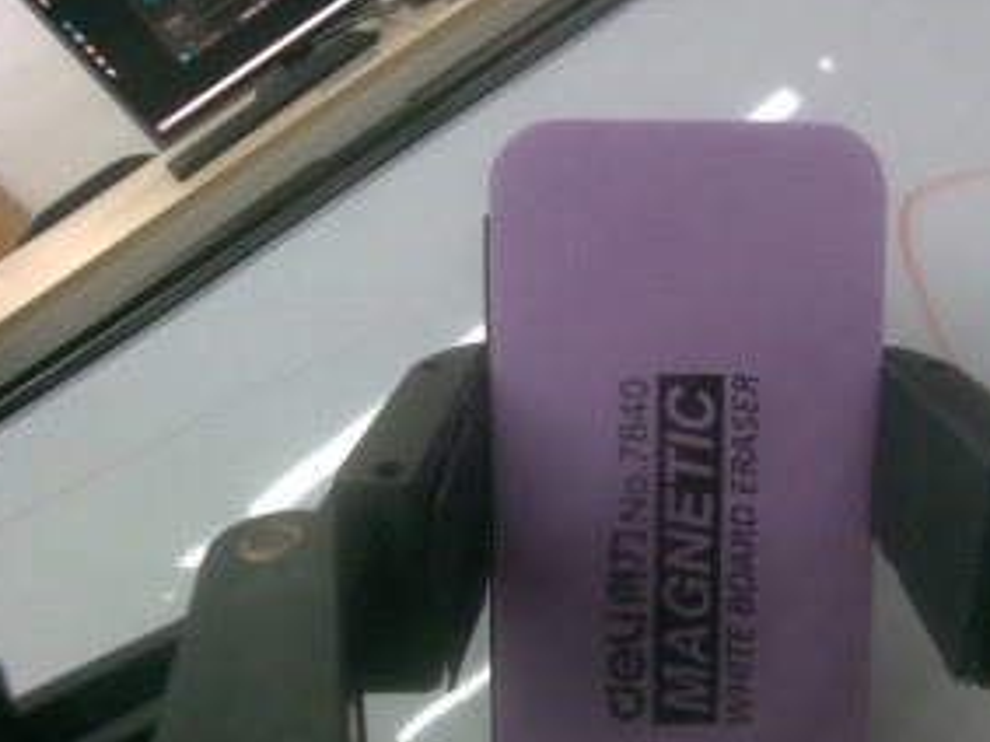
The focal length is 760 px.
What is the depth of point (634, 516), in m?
0.09
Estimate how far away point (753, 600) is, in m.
0.09
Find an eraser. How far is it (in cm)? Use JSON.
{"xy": [683, 257], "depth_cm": 8.9}
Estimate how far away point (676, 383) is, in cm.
9.0
